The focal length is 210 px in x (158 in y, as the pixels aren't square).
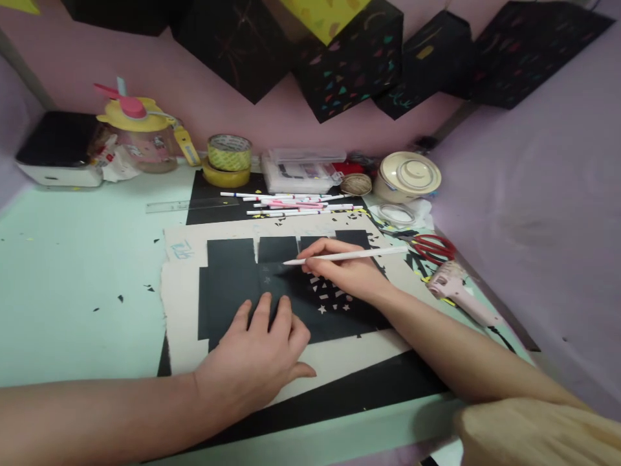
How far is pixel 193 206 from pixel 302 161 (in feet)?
0.833

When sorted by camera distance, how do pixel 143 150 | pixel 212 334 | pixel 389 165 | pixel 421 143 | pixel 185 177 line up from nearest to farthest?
pixel 212 334
pixel 143 150
pixel 185 177
pixel 389 165
pixel 421 143

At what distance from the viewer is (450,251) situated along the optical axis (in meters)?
0.481

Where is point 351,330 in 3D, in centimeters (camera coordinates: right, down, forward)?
(5.3, 17.3, 29.2)

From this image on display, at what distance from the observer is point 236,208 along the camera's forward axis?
372 mm

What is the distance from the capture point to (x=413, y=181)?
46.3 cm

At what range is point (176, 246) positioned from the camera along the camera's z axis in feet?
0.930

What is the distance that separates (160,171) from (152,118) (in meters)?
0.132

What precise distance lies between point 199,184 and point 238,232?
0.562 feet

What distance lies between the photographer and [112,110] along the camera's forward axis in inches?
10.42

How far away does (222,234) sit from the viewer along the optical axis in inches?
12.69

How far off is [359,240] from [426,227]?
0.221 m

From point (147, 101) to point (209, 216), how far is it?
0.248 meters

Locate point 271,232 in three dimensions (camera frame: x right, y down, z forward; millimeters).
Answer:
(-69, 0, 352)

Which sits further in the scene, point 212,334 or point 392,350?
point 392,350

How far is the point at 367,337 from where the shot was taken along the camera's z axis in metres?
0.295

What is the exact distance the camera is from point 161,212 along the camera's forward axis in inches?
12.51

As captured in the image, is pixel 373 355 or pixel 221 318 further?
pixel 373 355

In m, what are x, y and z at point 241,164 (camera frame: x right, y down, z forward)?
(-0.130, -0.172, 0.374)

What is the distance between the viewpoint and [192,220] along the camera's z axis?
1.075ft

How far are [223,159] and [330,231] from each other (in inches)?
10.31

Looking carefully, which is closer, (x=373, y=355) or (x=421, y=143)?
(x=373, y=355)

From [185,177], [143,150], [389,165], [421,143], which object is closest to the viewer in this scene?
[143,150]
